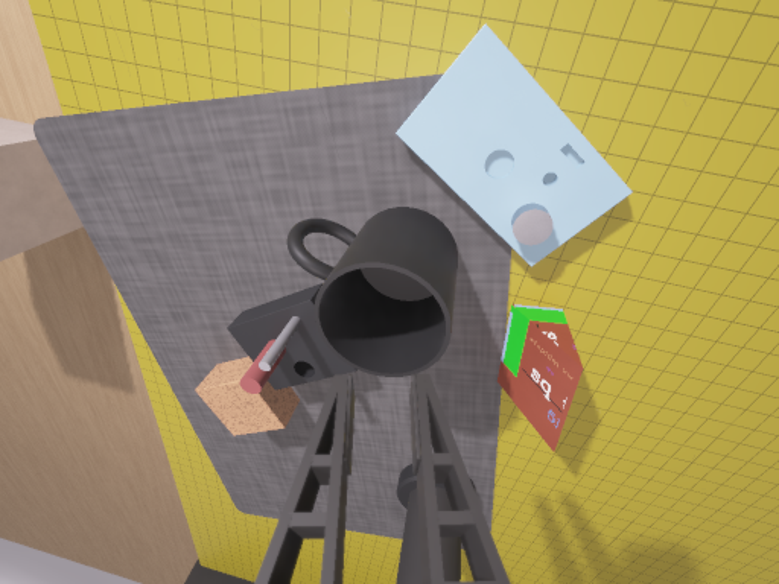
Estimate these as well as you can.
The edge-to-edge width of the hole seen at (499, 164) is 1.8 cm.
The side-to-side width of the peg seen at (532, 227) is 2.4 cm.
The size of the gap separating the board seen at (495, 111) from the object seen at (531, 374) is 4.0 cm.
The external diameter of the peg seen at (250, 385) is 1.8 cm.
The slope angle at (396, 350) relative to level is 90°.
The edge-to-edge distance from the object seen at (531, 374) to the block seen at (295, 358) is 12.4 cm.
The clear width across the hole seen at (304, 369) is 2.0 cm.
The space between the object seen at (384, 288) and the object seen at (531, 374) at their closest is 5.1 cm.
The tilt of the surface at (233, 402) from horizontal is 0°.
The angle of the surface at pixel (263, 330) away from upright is 90°.
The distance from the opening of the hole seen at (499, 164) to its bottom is 0.4 cm.
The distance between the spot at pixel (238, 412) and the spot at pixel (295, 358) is 10.1 cm.
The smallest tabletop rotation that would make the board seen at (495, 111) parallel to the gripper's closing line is 40°.
